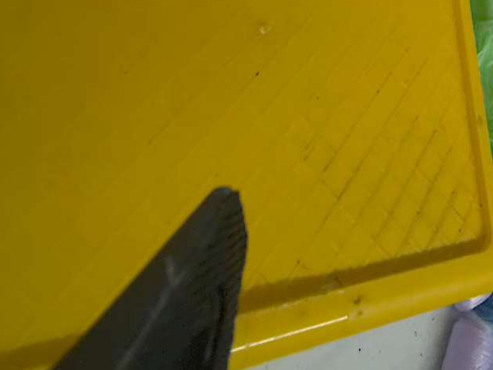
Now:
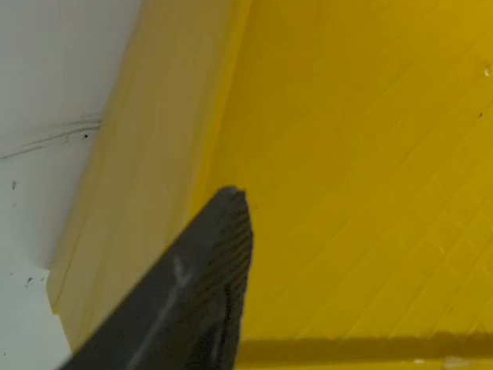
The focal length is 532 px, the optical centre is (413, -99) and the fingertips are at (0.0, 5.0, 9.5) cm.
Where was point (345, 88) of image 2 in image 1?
[69, 80]
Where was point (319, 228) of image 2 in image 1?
[38, 229]
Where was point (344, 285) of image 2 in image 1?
[77, 280]
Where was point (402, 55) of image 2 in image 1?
[149, 32]
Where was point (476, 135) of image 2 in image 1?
[251, 94]
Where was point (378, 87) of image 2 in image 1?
[116, 70]
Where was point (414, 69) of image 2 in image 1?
[166, 43]
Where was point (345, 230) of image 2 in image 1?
[77, 224]
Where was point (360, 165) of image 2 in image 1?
[93, 154]
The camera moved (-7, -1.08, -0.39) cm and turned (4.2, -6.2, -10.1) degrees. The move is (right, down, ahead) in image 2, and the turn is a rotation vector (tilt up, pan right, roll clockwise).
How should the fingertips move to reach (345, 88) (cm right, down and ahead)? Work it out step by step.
In image 1: (69, 80)
Lens distortion: small
Without the rotation = (69, 80) rotated by (-4.2, 6.2, 10.1) degrees = (111, 55)
Parallax in x = 111 - 345 = -234 px
Pixels from centre = 111 - 413 = -302 px
Depth = (focal length * move right - pixels from centre * move ahead) / parallax = (532 * (-7) - (-302) * (-0.39)) / (-234) = (-3724 - 117.78) / (-234) = -3841.78 / (-234) = 16.4 cm
Right of the camera: about -2.1 cm
Down from the camera: about 5.4 cm
From the fingertips = (right, down, depth) - fingertips = (-2.1, 5.4, 16.4) - (0.0, 5.0, 9.5) = (-2.1, 0.4, 6.9) cm
If I closed now, would that point be between the fingertips? no
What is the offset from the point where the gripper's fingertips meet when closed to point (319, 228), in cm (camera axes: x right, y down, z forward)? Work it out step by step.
In image 1: (38, 229)
Lens distortion: small
Without the rotation = (38, 229) rotated by (-4.2, 6.2, 10.1) degrees = (53, 193)
Parallax in x = 53 - 319 = -266 px
Pixels from centre = 53 - 413 = -360 px
Depth = (focal length * move right - pixels from centre * move ahead) / parallax = (532 * (-7) - (-360) * (-0.39)) / (-266) = (-3724 - 140.4) / (-266) = -3864.4 / (-266) = 14.5 cm
Right of the camera: about -2.6 cm
Down from the camera: about 8.4 cm
From the fingertips = (right, down, depth) - fingertips = (-2.6, 8.4, 14.5) - (0.0, 5.0, 9.5) = (-2.6, 3.4, 5.0) cm
If I closed now, would that point be between the fingertips? no
